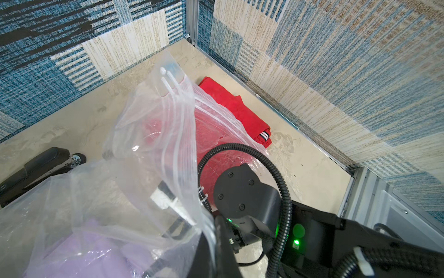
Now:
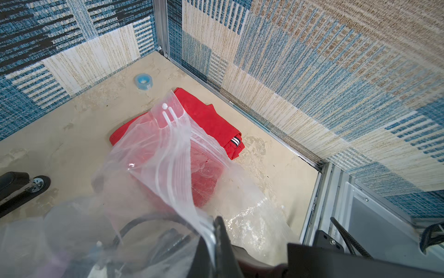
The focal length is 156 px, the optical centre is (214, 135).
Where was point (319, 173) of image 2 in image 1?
[351, 178]
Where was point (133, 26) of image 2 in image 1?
[165, 11]
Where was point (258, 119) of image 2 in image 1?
[286, 114]
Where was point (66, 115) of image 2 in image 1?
[100, 98]
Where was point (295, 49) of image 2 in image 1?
[342, 39]
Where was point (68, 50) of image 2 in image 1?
[104, 34]
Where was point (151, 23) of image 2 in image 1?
[182, 9]
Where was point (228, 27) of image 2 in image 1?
[265, 13]
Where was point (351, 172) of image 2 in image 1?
[390, 180]
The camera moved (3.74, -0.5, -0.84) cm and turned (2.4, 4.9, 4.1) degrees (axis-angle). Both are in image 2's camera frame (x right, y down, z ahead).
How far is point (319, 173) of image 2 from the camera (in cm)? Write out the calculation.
Same point in image 1: (351, 178)
Lens distortion: small
With the camera's turn undone = (351, 178) rotated by (-2.4, -4.9, -4.1) degrees = (333, 173)
Disparity in x = 333 - 319 = 14 px
Pixels from centre = 333 - 214 = 119 px
Depth = (focal length × move right - pixels from centre × move ahead) / disparity = (156 × 3.74 - 119 × (-0.84)) / 14 = (583.44 - (-99.96)) / 14 = 683.4 / 14 = 48.8 cm
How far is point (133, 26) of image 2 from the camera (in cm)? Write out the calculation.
Same point in image 1: (165, 11)
Lens distortion: small, but non-square pixels can throw off triangulation
Estimated depth ≈ 49.8 cm
